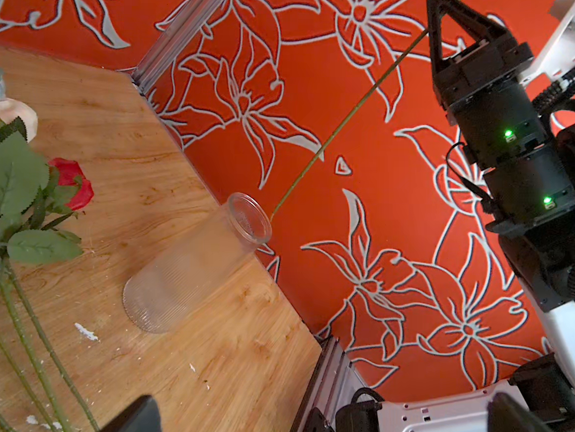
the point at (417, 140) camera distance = 652 millimetres
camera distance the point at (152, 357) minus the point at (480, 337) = -242 millimetres
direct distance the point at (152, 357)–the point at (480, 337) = 645 millimetres
